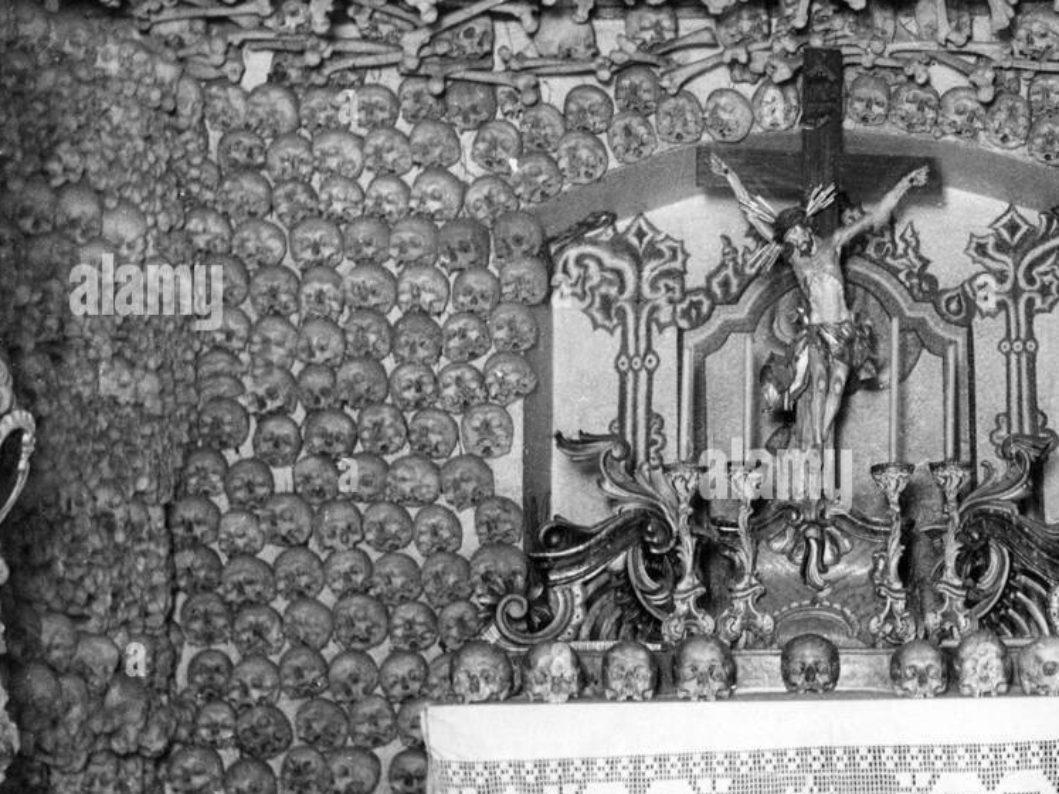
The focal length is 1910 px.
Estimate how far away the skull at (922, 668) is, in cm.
587.9
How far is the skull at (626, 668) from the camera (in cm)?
587.9
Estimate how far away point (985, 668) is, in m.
5.891
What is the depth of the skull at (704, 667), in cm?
595.3
